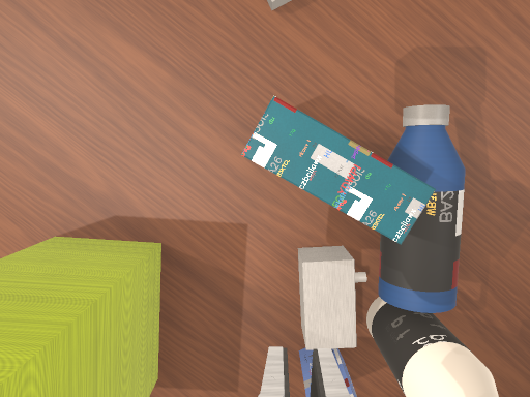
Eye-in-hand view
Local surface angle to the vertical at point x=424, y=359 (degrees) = 1
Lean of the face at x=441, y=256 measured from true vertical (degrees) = 81
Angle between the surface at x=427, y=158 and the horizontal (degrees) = 32
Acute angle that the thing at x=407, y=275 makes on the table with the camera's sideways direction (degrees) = 90
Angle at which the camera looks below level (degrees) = 82
